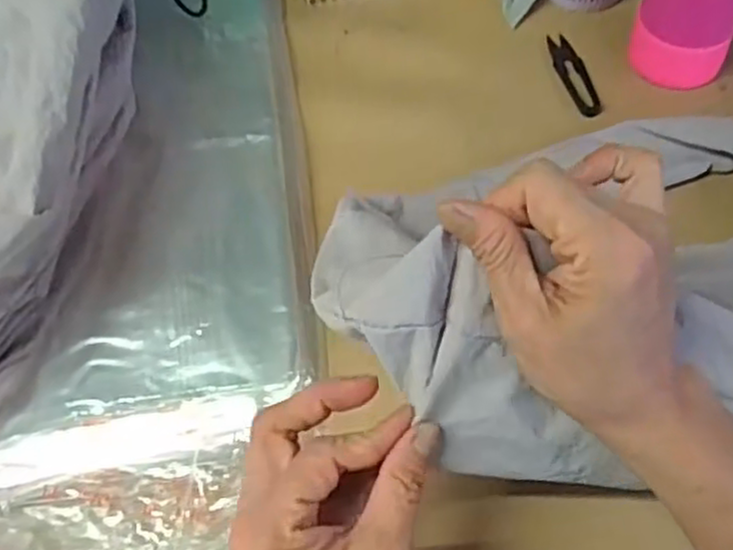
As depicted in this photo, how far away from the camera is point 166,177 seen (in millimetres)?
521

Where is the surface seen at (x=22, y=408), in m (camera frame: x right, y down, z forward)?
(-0.191, 0.076, 0.436)

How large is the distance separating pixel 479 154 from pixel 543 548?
0.30 m

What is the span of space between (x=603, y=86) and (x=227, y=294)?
343 mm

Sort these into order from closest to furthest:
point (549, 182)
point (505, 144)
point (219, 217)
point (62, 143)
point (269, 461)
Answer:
point (549, 182), point (269, 461), point (62, 143), point (219, 217), point (505, 144)

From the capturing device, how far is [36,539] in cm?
39.8

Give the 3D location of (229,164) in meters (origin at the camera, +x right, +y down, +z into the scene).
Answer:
(-0.093, -0.078, 0.525)

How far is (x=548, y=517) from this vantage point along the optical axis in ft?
1.26

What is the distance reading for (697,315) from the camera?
30.6 cm

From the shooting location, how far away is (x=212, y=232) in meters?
0.49

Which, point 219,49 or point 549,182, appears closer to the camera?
point 549,182

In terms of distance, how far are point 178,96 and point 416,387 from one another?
35.4cm

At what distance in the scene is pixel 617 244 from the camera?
23.4 cm

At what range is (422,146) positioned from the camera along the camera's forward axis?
559 millimetres

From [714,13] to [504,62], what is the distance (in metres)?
0.17

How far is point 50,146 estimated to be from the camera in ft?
1.36

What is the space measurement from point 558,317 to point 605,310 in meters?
0.02

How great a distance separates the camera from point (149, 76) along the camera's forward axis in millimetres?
568

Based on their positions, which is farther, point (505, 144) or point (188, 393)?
point (505, 144)

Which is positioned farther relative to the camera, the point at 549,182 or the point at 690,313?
the point at 690,313

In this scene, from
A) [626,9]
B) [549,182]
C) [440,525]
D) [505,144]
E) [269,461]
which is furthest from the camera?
[626,9]

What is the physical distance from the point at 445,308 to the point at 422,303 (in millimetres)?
14

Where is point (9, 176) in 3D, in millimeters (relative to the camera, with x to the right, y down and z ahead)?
(-184, -52, 408)
